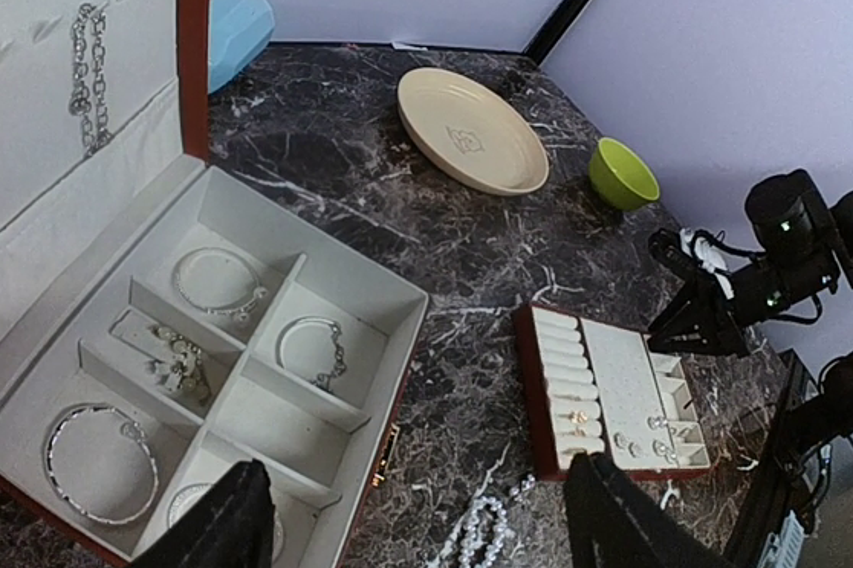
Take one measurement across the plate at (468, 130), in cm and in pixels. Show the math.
Actual span ~ 19.6 cm
Edges: (400, 86), (545, 183)
Span in pixels = sqrt((545 - 400)**2 + (183 - 86)**2) = 174 px
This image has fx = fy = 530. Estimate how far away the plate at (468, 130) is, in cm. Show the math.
Depth = focal length * actual span / span in pixels = 530 * 19.6 / 174 = 59.7 cm
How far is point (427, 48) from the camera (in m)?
0.773
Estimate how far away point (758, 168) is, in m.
0.718
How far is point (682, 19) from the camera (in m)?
0.770
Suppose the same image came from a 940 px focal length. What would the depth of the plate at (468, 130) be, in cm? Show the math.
Depth = focal length * actual span / span in pixels = 940 * 19.6 / 174 = 105.9 cm
